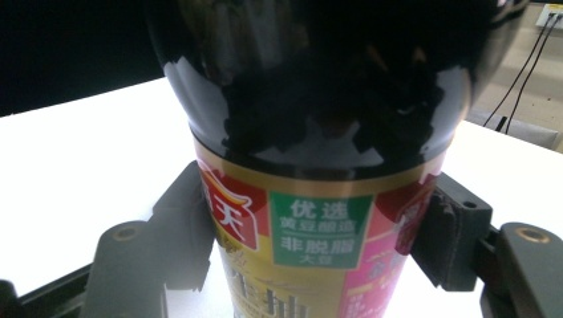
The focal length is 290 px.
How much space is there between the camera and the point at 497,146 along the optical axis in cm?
31.0

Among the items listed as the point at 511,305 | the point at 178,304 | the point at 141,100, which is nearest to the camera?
the point at 511,305

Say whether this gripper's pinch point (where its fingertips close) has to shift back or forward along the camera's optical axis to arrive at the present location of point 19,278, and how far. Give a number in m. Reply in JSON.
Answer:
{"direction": "forward", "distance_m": 0.065}

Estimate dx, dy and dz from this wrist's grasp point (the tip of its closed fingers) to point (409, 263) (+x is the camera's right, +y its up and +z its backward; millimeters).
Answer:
(71, -59, -66)

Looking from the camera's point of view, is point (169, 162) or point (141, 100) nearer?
point (169, 162)

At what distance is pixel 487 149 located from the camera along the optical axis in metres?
0.306

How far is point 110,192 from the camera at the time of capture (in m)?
0.238

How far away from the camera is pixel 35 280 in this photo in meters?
0.176

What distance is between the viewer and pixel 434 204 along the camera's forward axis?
75 mm

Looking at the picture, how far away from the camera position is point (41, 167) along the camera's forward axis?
0.269 m

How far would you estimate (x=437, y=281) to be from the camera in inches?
2.87

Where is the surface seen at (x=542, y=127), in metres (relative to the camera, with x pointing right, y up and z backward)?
(1.021, 0.121, -1.120)

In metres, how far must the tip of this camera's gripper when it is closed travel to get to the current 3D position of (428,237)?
0.049

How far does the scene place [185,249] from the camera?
67 mm

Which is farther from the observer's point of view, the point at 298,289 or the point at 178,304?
the point at 178,304

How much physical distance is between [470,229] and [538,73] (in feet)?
4.501

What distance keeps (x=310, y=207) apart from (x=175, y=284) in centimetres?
4.6

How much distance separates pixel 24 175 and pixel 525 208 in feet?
1.365

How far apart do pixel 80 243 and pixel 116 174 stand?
75 millimetres

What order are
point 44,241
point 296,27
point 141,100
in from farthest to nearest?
1. point 141,100
2. point 44,241
3. point 296,27

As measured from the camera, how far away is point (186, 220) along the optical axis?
65mm

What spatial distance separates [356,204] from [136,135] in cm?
31.6

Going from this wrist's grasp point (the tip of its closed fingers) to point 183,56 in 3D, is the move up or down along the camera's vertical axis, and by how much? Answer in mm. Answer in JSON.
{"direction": "up", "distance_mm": 20}

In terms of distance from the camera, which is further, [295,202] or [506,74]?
[506,74]

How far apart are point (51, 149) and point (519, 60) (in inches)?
54.73

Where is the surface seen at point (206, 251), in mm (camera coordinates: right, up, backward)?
(-19, -24, -74)

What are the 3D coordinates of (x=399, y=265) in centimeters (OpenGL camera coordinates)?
(2.5, -2.2, -6.0)
